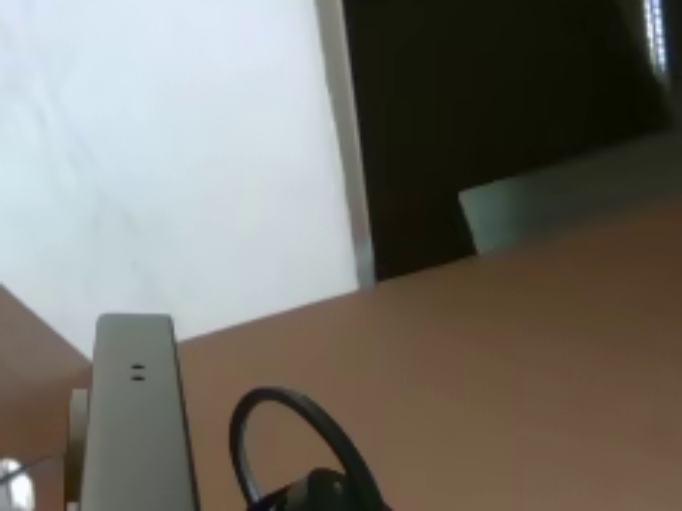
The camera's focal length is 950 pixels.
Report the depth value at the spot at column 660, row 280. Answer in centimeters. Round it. 114 centimeters
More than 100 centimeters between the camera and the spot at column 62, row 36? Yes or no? No
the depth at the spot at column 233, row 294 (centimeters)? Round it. 112 centimeters
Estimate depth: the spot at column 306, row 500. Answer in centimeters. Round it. 27 centimeters
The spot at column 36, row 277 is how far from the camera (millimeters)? 934 millimeters
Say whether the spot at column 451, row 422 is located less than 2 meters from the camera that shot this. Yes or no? Yes
